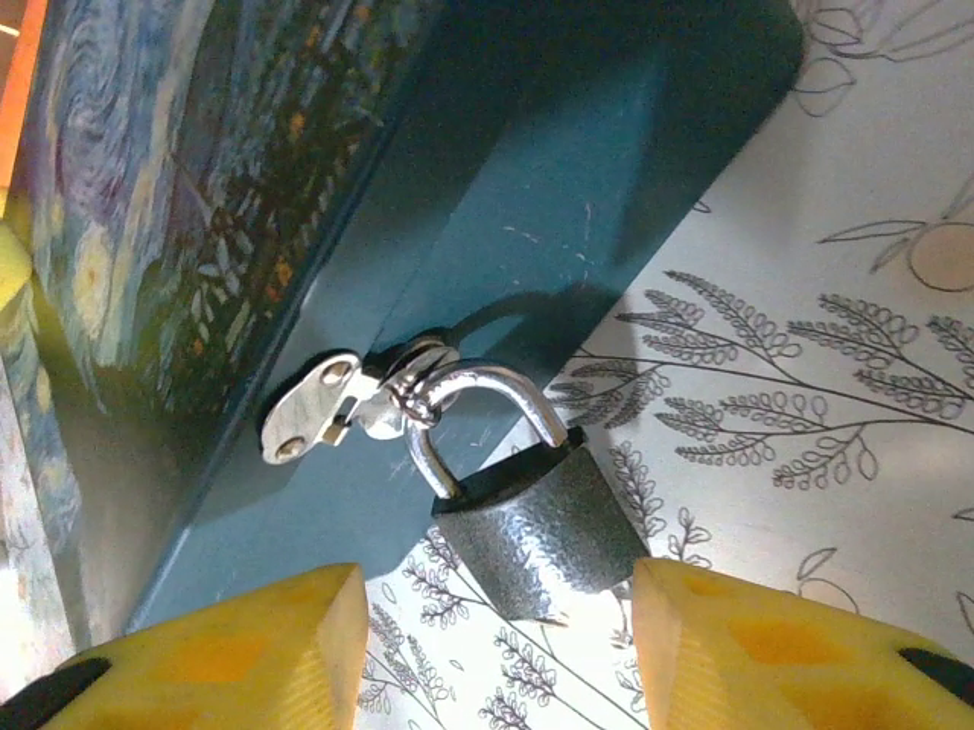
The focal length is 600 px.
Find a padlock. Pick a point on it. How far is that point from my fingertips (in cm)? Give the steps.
Where the fingertips would meet: pixel (499, 590), depth ≈ 9.3 cm
Padlock: pixel (539, 528), depth ≈ 10.2 cm
Forward = object depth - fingertip depth = 10.2 - 9.3 = 0.9 cm
Right of the fingertips ≈ 0.7 cm
Down from the fingertips ≈ -0.7 cm
Total distance = √(forward² + right² + down²) = √(0.9² + 0.7² + (-0.7)²) = 1.3 cm
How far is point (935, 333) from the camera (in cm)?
9.1
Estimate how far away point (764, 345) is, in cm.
10.7
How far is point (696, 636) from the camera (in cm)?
6.6
